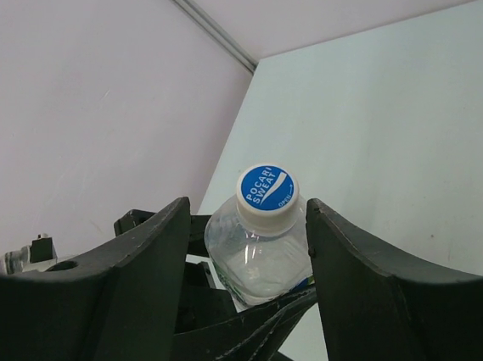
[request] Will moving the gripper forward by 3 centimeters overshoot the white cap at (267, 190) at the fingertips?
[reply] yep
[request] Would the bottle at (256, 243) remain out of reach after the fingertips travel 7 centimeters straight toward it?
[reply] nope
